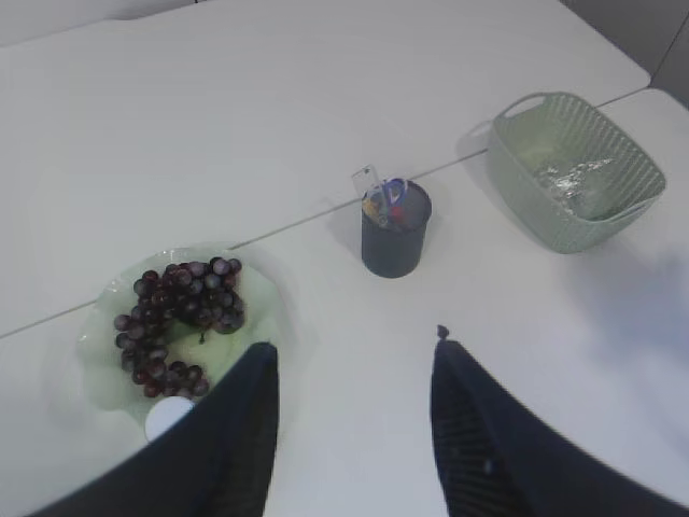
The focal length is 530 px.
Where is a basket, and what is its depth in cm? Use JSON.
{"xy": [567, 171], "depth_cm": 73.5}
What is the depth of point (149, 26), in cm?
99.4
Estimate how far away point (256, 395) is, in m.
0.10
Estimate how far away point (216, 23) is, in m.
1.00
